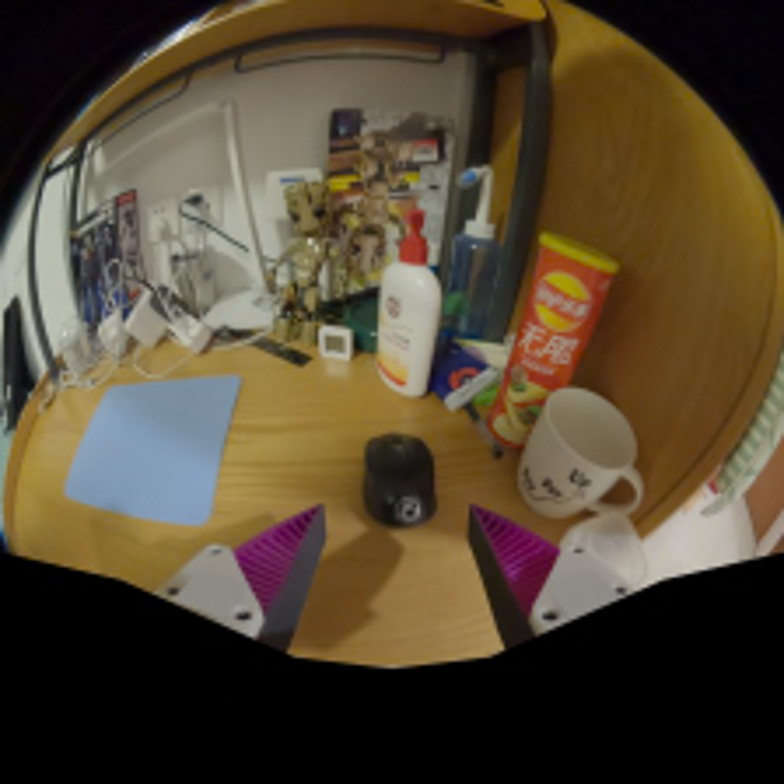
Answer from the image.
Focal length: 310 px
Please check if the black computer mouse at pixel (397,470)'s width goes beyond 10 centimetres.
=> no
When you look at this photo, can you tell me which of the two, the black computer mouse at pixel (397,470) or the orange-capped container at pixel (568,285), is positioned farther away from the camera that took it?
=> the black computer mouse
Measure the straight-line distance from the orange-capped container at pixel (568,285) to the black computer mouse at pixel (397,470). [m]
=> 0.195 metres
